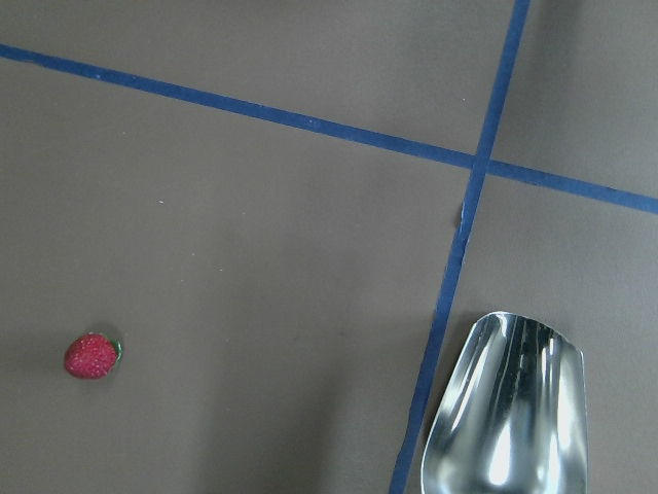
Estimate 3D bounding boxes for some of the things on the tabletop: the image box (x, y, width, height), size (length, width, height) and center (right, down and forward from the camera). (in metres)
- red strawberry: [65, 333, 56, 46], [0.030, 0.024, 0.028], [-0.163, 0.075, 0.329] m

